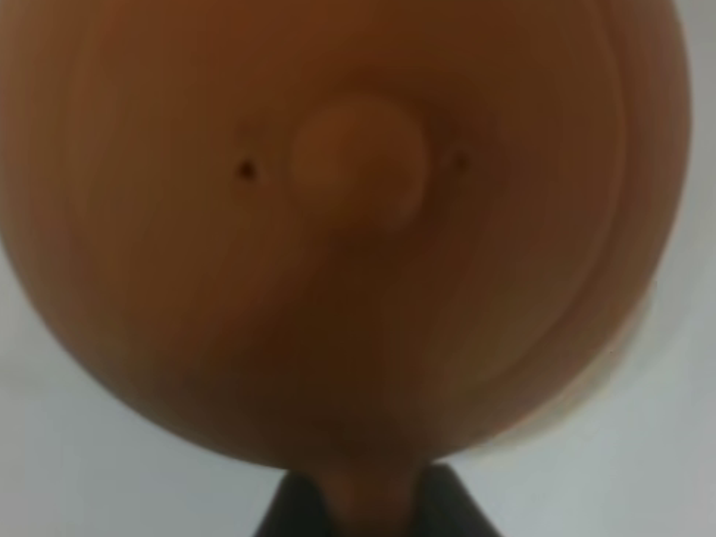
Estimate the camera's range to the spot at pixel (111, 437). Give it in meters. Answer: It's 0.233 meters away.
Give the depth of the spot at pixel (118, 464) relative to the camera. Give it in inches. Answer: Close to 9.3 inches.
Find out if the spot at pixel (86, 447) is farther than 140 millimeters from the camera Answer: yes
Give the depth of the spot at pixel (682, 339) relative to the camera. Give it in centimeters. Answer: About 23.9 centimeters.
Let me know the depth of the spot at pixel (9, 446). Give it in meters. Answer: Looks like 0.231 meters.
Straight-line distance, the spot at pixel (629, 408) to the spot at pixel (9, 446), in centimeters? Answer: Around 16.6 centimeters, point to point.
